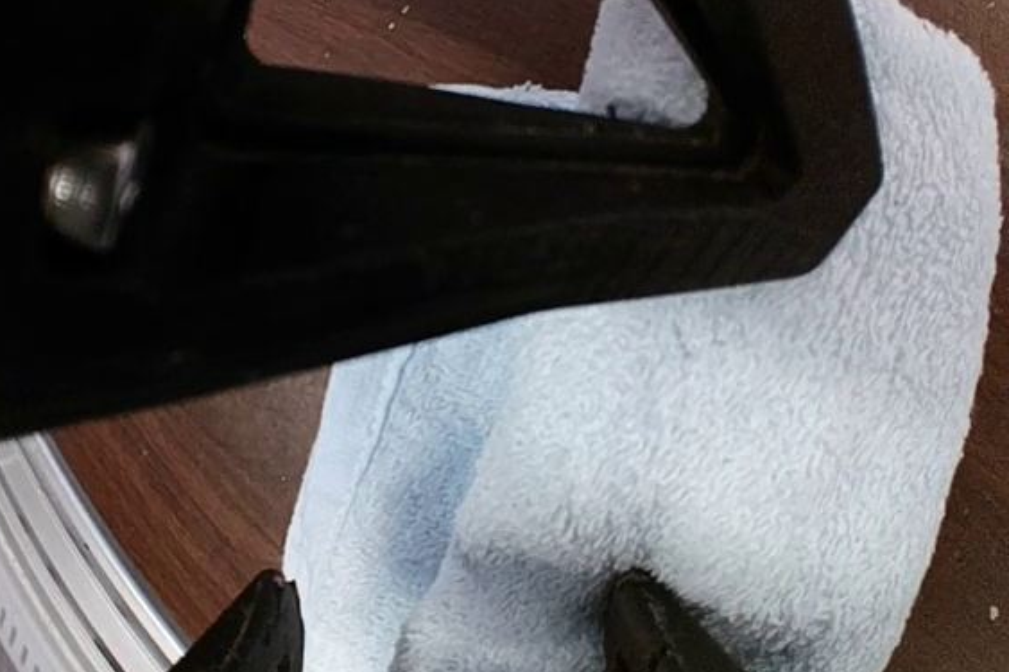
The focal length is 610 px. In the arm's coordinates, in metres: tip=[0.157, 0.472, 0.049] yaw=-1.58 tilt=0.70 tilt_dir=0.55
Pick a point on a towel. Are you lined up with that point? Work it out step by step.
Towel: at (744, 443)
Spot straight below the gripper: (472, 591)
Offset right in the picture ≈ 0.047 m
Offset up in the picture ≈ 0.027 m
Picture right, in the arm's axes = (cos(yaw), sin(yaw)) = (cos(-1.58), sin(-1.58)) = (-0.009, -1.000)
Picture up, in the arm's axes = (-sin(yaw), cos(yaw)) = (1.000, -0.009)
Move = offset right * picture right + offset up * picture up = 0.047 * (-0.009, -1.000) + 0.027 * (1.000, -0.009) = (0.027, -0.047) m
Goal = tip + move = (0.157, 0.472) + (0.027, -0.047) = (0.184, 0.425) m
Distance to move = sqrt(0.027^2 + (-0.047)^2) = 0.054 m
Lined up (within 0.02 m)? 0.054 >= 0.02, so no
